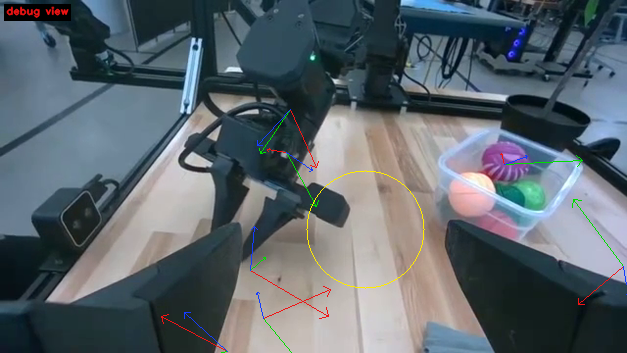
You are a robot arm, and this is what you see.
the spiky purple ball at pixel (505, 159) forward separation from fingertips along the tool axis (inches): 12
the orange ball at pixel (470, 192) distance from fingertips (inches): 11
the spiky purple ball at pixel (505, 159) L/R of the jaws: right
